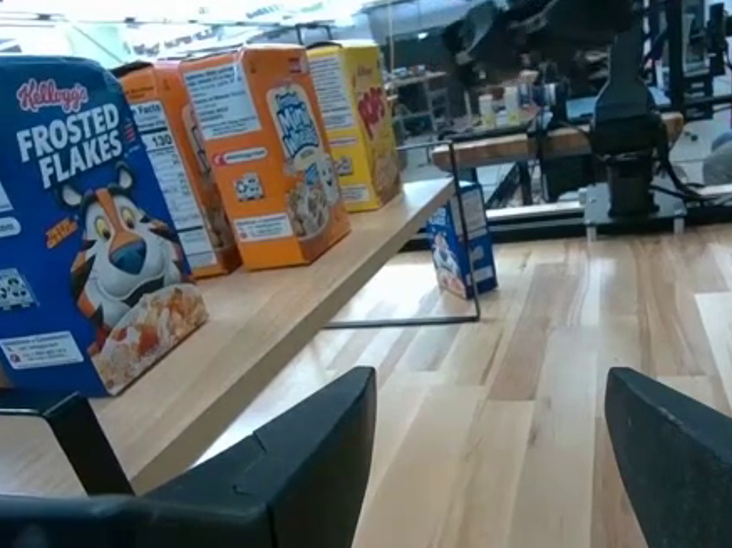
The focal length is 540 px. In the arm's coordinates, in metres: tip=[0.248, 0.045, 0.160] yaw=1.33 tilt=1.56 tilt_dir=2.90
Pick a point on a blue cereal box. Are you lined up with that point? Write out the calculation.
Blue cereal box: at (37, 200)
Going straight down, the gripper lands: below the picture
Gap right in the picture ≈ -0.144 m
Gap up in the picture ≈ 0.087 m
Picture right, in the arm's axes = (cos(yaw), sin(yaw)) = (cos(1.33), sin(1.33)) = (0.238, 0.971)
Picture up, in the arm's axes = (-sin(yaw), cos(yaw)) = (-0.971, 0.238)
Move = gap right · picture right + gap up · picture up = -0.144 · (0.238, 0.971) + 0.087 · (-0.971, 0.238) = (-0.119, -0.119) m
Target = tip + move = (0.248, 0.045) + (-0.119, -0.119) = (0.129, -0.074) m
Length of the move = √((-0.119)² + (-0.119)²) = 0.168 m
Lined up (within 0.02 m)? 0.168 ≥ 0.02, so no
